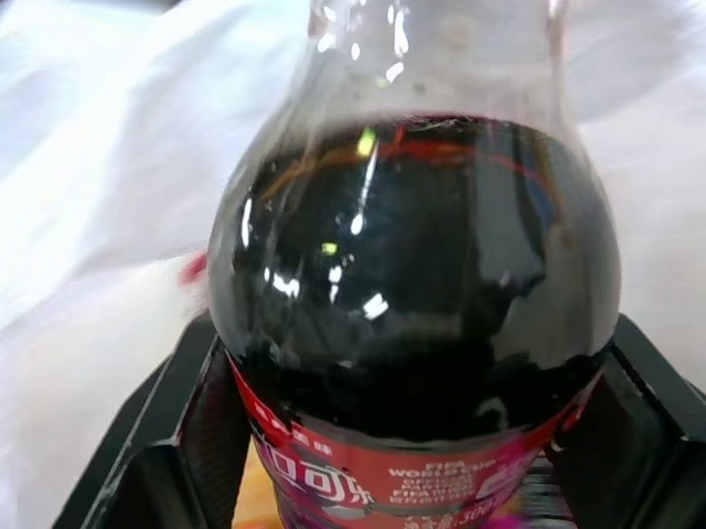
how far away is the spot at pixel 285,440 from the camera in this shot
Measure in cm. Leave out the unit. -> 6.1
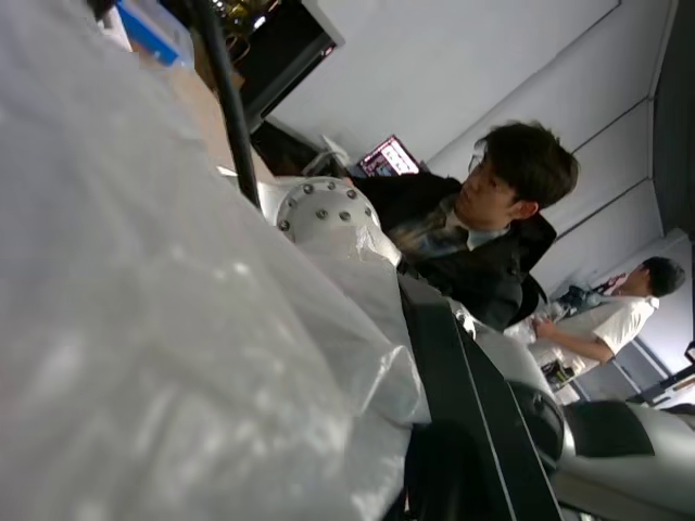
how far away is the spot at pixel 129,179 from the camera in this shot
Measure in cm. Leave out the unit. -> 6.4
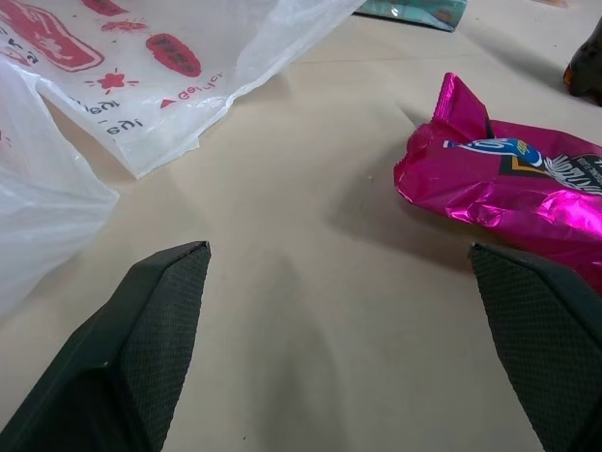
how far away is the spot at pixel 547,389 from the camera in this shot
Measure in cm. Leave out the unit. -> 7.0
